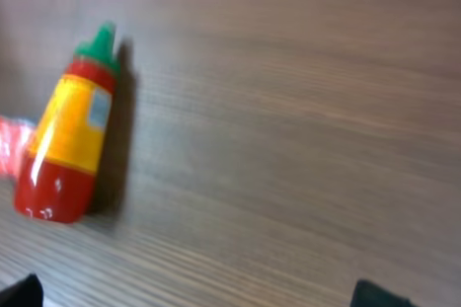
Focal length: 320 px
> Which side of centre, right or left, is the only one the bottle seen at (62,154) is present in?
left
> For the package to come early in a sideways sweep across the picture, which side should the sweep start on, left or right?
left
